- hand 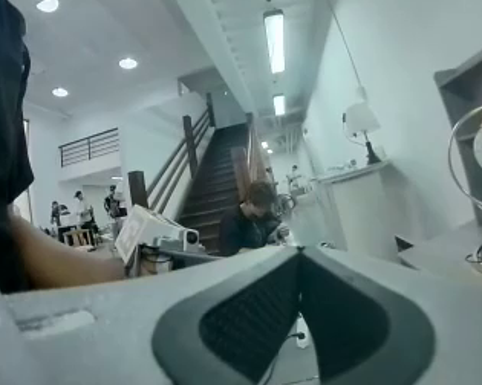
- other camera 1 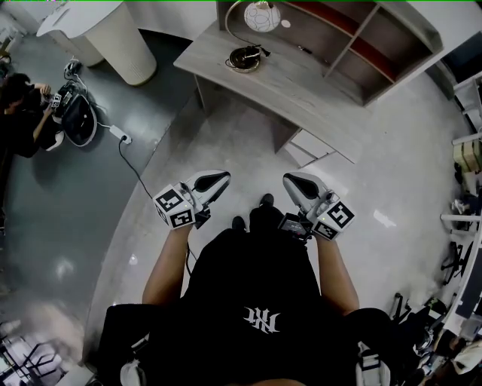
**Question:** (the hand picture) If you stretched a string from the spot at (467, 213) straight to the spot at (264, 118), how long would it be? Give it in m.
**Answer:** 3.77

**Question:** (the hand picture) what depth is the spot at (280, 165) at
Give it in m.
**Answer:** 4.20

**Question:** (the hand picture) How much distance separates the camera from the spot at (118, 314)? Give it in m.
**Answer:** 0.07

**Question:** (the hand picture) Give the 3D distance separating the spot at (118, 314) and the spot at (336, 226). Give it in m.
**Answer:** 1.46

